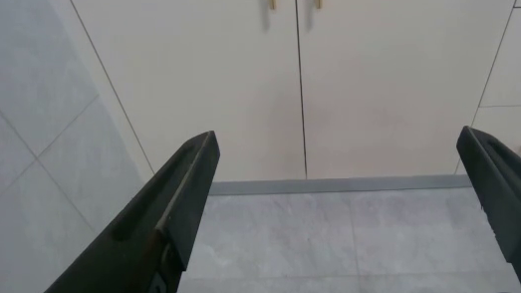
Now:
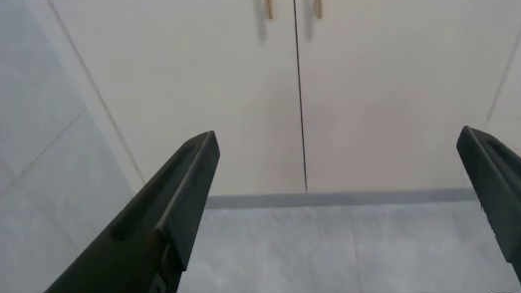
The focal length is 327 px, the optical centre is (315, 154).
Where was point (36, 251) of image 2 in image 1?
[54, 226]
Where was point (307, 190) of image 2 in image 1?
[307, 177]
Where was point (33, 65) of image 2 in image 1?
[51, 52]
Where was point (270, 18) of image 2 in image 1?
[273, 8]
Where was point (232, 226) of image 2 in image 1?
[235, 213]
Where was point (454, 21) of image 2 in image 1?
[445, 12]
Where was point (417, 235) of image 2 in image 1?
[413, 220]
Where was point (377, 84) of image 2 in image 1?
[373, 72]
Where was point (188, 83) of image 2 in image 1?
[195, 71]
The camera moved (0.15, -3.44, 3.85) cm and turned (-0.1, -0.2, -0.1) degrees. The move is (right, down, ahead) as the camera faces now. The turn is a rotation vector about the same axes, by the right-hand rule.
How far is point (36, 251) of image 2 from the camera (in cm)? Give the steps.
Match in image 1: (54, 226)
Lens distortion: too large to triangulate
Depth ≈ 53.2 cm
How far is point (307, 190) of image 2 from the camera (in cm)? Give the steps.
Match in image 1: (307, 177)
Lens distortion: small
Corrected for the turn = (307, 177) rotated by (0.1, 0.2, 0.1) degrees = (308, 176)
Disparity in y = 176 - 190 = -14 px
Pixels from centre = 176 - 154 = 22 px
Depth = (focal length × move down - pixels from centre × move ahead) / disparity = (327 × (-3.44) - 22 × 3.85) / (-14) = (-1124.88 - 84.7) / (-14) = -1209.58 / (-14) = 86.4 cm
